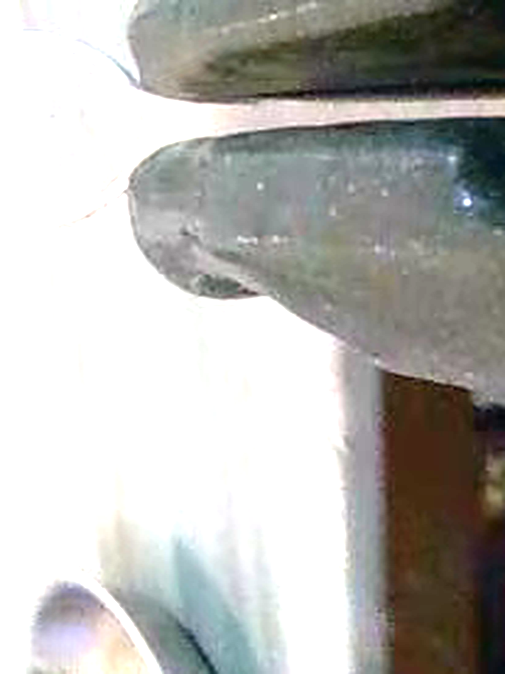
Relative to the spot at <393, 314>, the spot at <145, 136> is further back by 4.3 centimeters.
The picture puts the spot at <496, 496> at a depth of 106.9 centimeters.
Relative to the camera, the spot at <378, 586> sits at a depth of 30.1 centimeters.
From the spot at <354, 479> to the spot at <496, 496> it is 81.8 centimeters.
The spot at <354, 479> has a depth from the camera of 28.9 centimeters.
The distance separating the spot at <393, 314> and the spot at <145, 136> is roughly 5.2 centimeters.
